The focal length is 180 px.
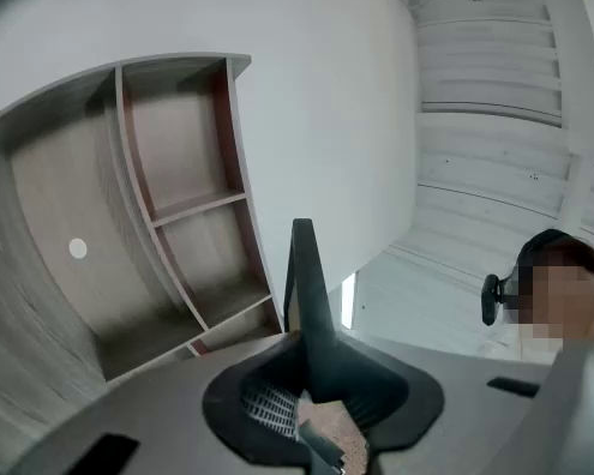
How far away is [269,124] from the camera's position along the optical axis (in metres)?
0.55

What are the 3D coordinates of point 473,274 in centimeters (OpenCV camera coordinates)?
(170.5, 34.5, 127.6)

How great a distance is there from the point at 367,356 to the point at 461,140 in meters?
1.83

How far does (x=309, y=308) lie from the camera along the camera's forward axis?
0.10 metres

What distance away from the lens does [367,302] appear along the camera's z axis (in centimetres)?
262.0

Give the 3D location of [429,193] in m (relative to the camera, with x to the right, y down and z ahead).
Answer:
(1.231, -0.428, 1.433)

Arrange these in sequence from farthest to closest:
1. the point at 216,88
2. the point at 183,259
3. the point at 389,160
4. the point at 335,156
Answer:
the point at 389,160 → the point at 335,156 → the point at 183,259 → the point at 216,88

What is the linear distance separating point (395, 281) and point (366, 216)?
1499 millimetres

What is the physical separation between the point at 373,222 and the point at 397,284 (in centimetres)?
141.6

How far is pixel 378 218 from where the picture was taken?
1.15 metres

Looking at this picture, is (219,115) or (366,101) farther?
(366,101)

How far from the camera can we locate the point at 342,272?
3.463 feet

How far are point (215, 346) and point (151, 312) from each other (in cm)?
29.0

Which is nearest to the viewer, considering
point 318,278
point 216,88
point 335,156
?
point 318,278

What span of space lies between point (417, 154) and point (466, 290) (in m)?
1.47

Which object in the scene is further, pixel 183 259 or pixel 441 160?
pixel 441 160

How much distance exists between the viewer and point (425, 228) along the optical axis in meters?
1.57

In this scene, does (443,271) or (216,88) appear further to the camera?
(443,271)

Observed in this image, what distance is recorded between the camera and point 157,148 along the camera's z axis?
1.227 ft

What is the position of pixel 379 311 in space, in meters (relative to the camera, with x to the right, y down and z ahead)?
(1.254, 1.133, 2.467)

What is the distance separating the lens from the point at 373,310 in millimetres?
2565

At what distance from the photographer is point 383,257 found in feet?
6.94

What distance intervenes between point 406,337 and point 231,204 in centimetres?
291.3
